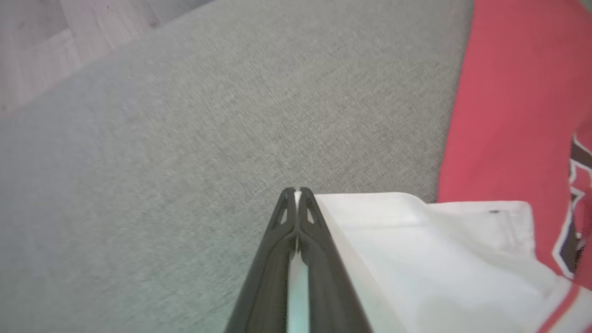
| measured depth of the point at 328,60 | 15.6 cm |
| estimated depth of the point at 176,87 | 15.5 cm |
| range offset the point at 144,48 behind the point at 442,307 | 8.2 cm |
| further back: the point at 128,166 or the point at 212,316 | The point at 128,166 |
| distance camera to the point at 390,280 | 10.2 cm |
